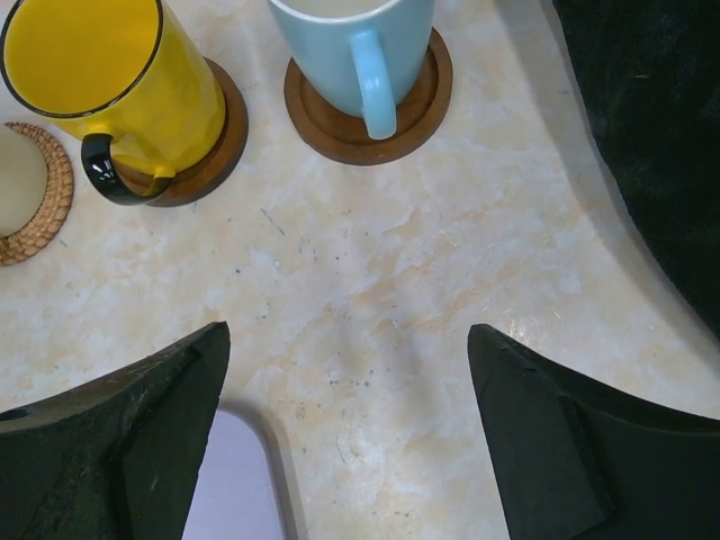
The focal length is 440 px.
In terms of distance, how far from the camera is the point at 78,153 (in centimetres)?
31.5

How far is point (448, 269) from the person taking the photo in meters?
0.267

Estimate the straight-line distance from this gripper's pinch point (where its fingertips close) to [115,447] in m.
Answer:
0.082

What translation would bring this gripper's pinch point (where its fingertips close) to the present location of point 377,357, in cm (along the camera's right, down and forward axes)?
(1.4, 3.0, 11.5)

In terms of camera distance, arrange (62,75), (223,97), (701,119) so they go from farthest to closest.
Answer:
1. (223,97)
2. (62,75)
3. (701,119)

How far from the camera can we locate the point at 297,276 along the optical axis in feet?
0.914

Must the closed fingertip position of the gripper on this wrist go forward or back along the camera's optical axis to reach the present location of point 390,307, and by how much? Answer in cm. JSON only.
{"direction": "forward", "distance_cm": 11.9}

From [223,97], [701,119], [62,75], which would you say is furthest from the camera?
[223,97]

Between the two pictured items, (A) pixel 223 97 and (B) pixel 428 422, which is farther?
(A) pixel 223 97

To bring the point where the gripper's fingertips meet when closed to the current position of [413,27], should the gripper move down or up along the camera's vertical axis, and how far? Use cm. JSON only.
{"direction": "up", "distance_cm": 13.2}

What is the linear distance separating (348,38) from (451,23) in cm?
14.2

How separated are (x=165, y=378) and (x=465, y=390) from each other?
7.58 inches

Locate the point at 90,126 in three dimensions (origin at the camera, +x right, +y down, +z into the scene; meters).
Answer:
(-0.132, -0.072, 0.213)

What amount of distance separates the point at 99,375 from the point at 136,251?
8.5 centimetres

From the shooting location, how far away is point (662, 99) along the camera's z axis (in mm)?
187

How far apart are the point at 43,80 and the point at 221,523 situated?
0.266 m

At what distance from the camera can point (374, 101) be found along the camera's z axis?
7.17 inches

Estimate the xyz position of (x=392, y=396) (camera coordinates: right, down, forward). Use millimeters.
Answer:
(19, 72, 259)

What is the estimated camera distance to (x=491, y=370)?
4.92 inches

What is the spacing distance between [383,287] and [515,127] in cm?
13.0

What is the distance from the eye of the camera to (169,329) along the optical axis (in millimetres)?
285

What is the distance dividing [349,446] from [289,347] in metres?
0.069

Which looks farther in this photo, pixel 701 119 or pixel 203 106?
pixel 203 106

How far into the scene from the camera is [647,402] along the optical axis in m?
0.082

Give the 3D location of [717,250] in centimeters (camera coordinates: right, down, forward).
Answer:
(16.2, -1.1, 19.8)

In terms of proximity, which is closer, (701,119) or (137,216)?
(701,119)

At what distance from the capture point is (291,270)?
0.918 ft
